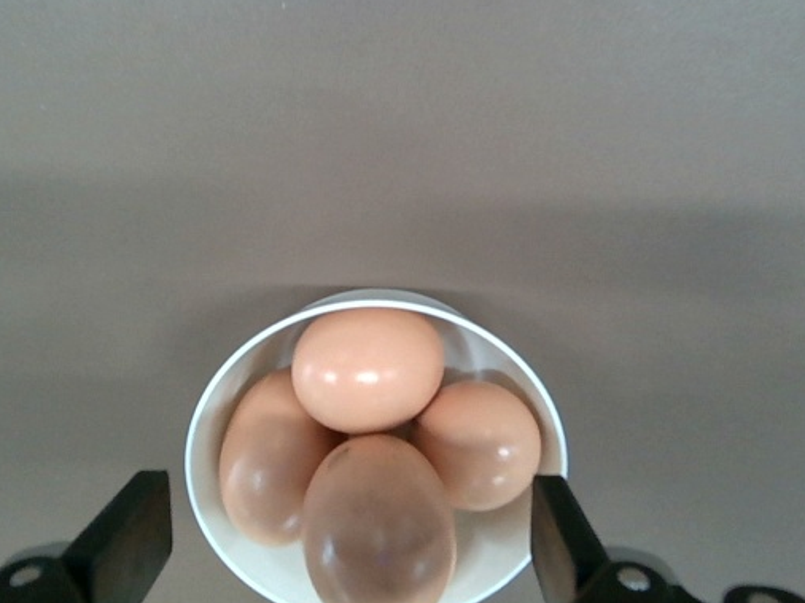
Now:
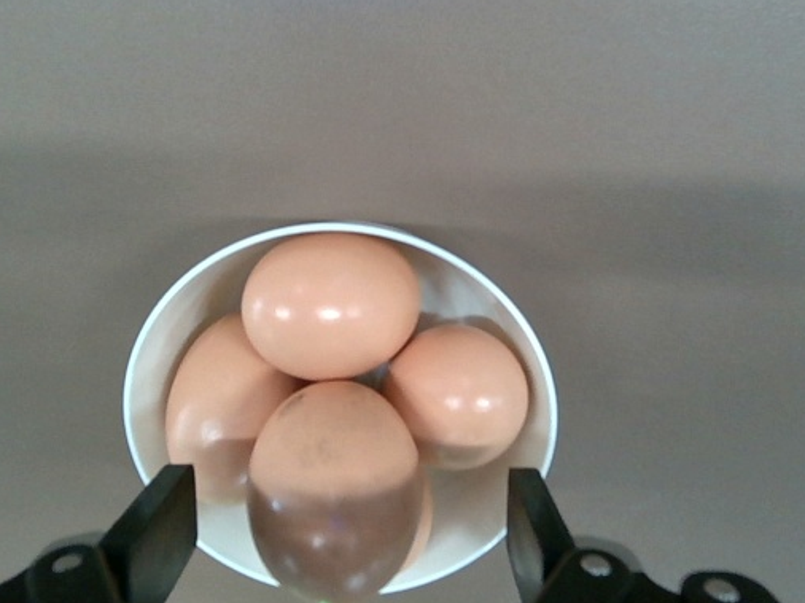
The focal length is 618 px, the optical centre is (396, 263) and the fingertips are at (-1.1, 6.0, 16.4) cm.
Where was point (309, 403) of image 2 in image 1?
[354, 455]
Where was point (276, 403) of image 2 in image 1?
[322, 454]
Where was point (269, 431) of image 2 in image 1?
[320, 482]
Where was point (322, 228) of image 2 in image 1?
[360, 304]
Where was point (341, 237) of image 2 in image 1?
[377, 312]
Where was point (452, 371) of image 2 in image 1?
[475, 424]
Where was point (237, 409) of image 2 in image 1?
[287, 459]
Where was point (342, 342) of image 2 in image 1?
[380, 401]
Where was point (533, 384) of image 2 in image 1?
[545, 431]
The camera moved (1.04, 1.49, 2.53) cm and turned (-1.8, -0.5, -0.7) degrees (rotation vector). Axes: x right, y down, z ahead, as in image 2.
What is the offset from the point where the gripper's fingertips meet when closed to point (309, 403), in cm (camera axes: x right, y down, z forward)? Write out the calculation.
Match in image 1: (354, 455)
Lens distortion: small
Without the rotation = (354, 455) rotated by (1.8, 0.5, 0.7) degrees = (358, 433)
Shift in x = 358 - 309 = 49 px
Pixels from centre = 358 - 396 = -38 px
Depth = (focal length × move right - pixels from centre × move ahead) / shift = (618 × 1.04 - (-38) × 2.53) / 49 = (642.72 - (-96.14)) / 49 = 738.86 / 49 = 15.1 cm
Right of the camera = (x - centre x) × depth / focal length = (309 - 396) × 15.1 / 618 = -2.1 cm
Down from the camera = (y - centre y) × depth / focal length = (403 - 263) × 15.1 / 618 = 3.4 cm
From the fingertips = (right, down, depth) - fingertips = (-2.1, 3.4, 15.1) - (-1.1, 6.0, 16.4) = (-1.0, -2.6, -1.3) cm
If I closed now, would that point be between the fingertips? no
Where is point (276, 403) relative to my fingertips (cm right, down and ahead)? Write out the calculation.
Match in image 1: (322, 454)
Lens distortion: small
Without the rotation = (322, 454) rotated by (1.8, 0.5, 0.7) degrees = (326, 432)
Shift in x = 326 - 276 = 50 px
Pixels from centre = 326 - 396 = -70 px
Depth = (focal length × move right - pixels from centre × move ahead) / shift = (618 × 1.04 - (-70) × 2.53) / 50 = (642.72 - (-177.1)) / 50 = 819.82 / 50 = 16.4 cm
Right of the camera = (x - centre x) × depth / focal length = (276 - 396) × 16.4 / 618 = -3.2 cm
Down from the camera = (y - centre y) × depth / focal length = (403 - 263) × 16.4 / 618 = 3.7 cm
From the fingertips = (right, down, depth) - fingertips = (-3.2, 3.7, 16.4) - (-1.1, 6.0, 16.4) = (-2.1, -2.3, 0.0) cm
If I closed now, would that point be between the fingertips? no
